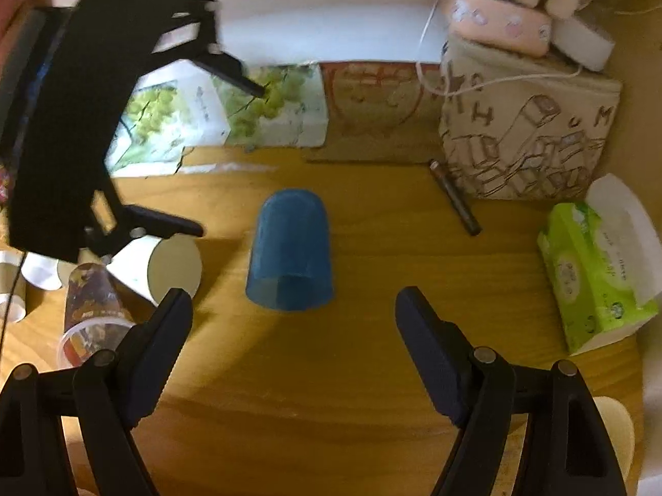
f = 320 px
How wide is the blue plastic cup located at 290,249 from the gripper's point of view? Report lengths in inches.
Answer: I'd estimate 2.6in.
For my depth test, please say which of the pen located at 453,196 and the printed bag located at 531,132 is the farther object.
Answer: The pen lies farther out.
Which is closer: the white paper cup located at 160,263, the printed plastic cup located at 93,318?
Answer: That would be the printed plastic cup.
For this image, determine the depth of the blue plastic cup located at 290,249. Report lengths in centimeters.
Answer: Close to 24.6cm.
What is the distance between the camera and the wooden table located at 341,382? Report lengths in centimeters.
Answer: I'd estimate 21.5cm.
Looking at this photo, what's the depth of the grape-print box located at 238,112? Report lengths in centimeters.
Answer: Roughly 45.2cm.
